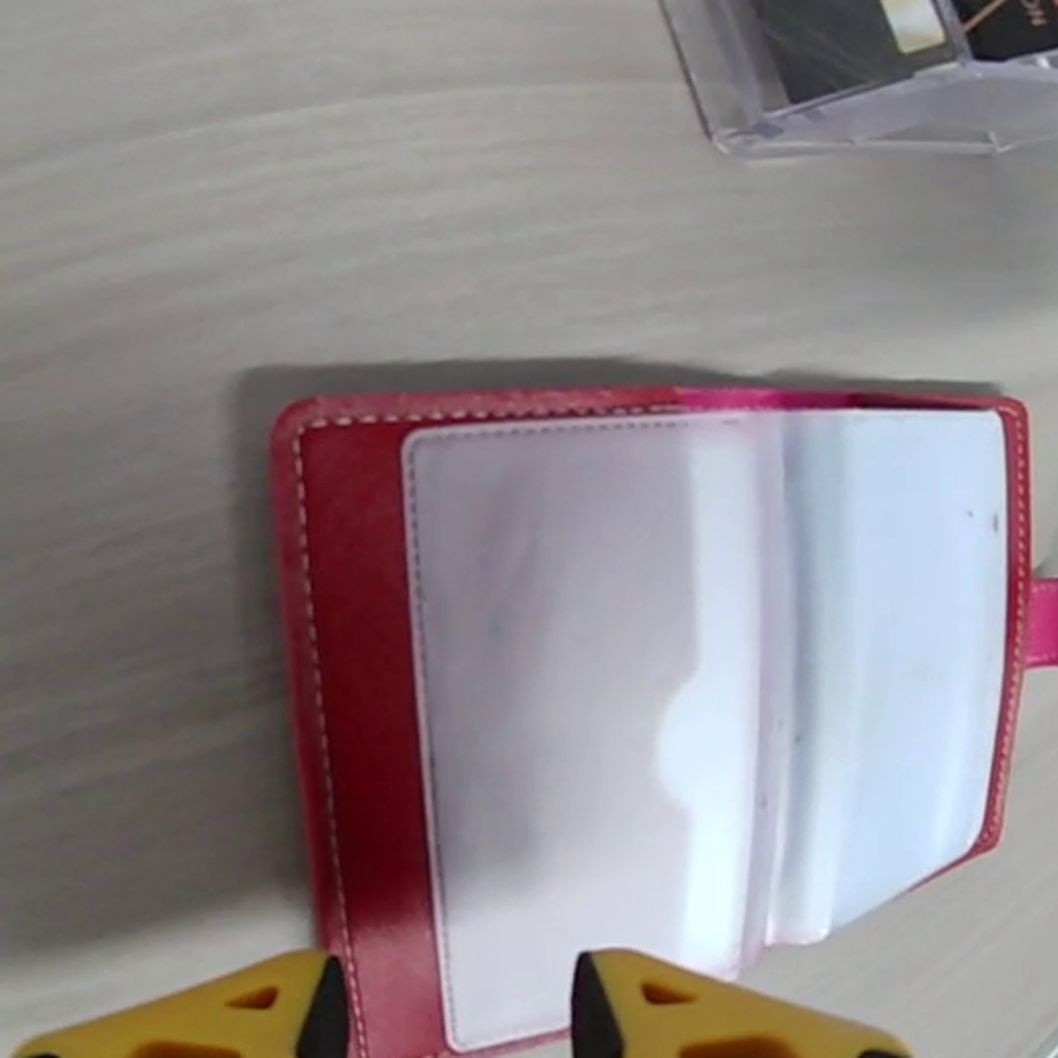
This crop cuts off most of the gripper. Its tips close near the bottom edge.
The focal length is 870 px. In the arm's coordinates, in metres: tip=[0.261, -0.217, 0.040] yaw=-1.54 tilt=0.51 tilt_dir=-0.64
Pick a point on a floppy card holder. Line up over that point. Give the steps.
Floppy card holder: at (354, 654)
Going straight down, the gripper lands at: (382, 919)
Offset right in the image ≈ -0.004 m
Offset up in the image ≈ 0.038 m
Image right, in the arm's axes = (cos(yaw), sin(yaw)) = (cos(-1.54), sin(-1.54)) = (0.031, -1.000)
Image up, in the arm's axes = (-sin(yaw), cos(yaw)) = (1.000, 0.031)
Move = offset right × image right + offset up × image up = -0.004 × (0.031, -1.000) + 0.038 × (1.000, 0.031) = (0.038, 0.005) m
Goal = tip + move = (0.261, -0.217) + (0.038, 0.005) = (0.299, -0.212) m
Length of the move = √(0.038² + 0.005²) = 0.038 m
Lined up before the move (within 0.02 m)? 0.038 ≥ 0.02, so no
